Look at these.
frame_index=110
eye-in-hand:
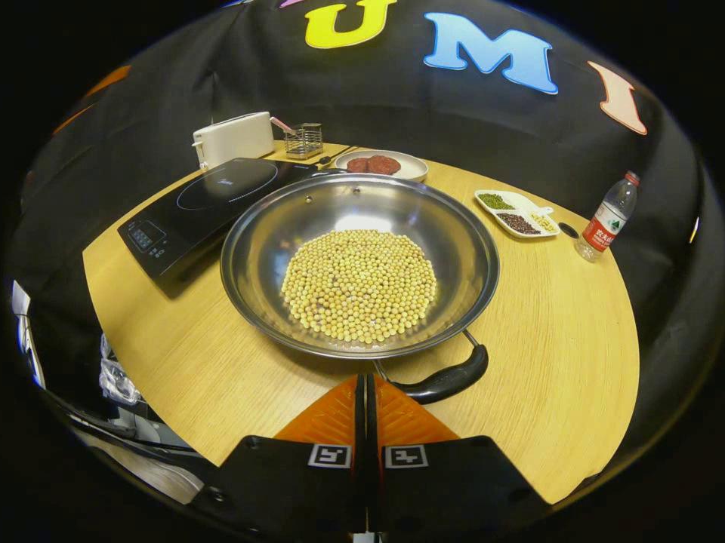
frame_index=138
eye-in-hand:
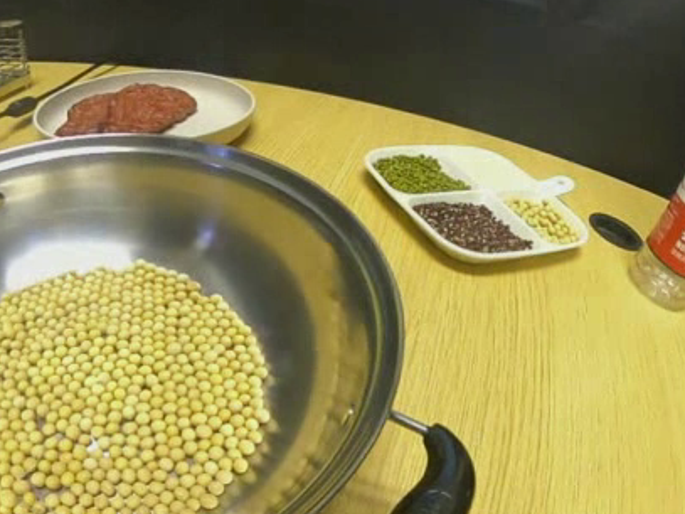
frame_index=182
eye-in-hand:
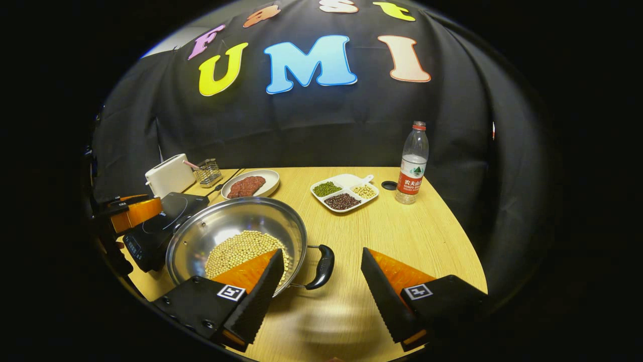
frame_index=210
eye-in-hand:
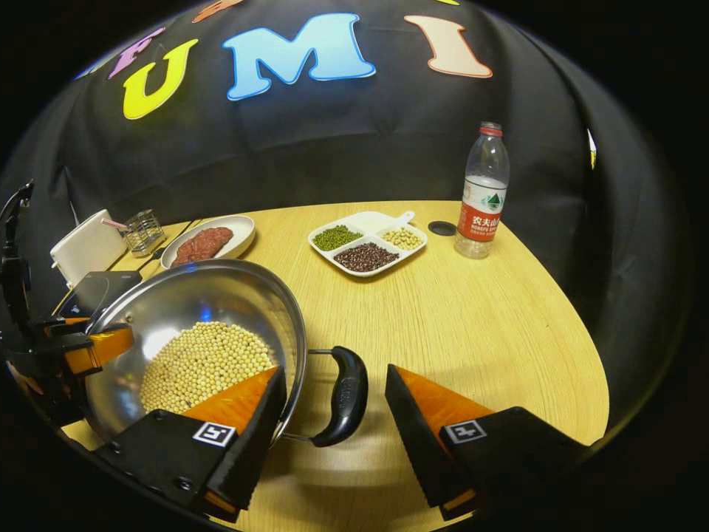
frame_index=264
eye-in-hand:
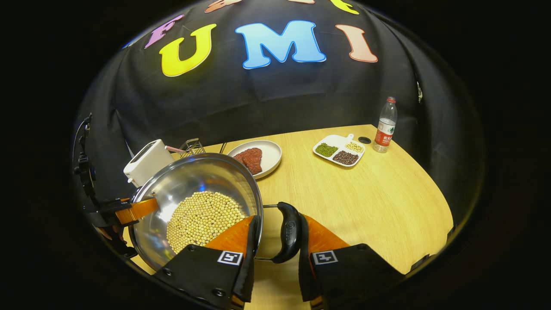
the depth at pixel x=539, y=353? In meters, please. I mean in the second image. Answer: 0.310 m from the camera.
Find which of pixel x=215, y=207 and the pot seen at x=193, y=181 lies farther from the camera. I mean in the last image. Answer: The pot seen at x=193, y=181 is the more distant one.
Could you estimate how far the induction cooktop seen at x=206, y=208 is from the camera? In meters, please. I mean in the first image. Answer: Looks like 0.302 m.
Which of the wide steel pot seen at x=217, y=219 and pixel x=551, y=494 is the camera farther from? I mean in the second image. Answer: The wide steel pot seen at x=217, y=219 is deeper.
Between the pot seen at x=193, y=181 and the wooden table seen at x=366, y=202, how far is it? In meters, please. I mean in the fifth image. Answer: Best guess: 0.386 m.
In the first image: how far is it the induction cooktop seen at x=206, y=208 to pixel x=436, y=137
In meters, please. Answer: Roughly 0.589 m.
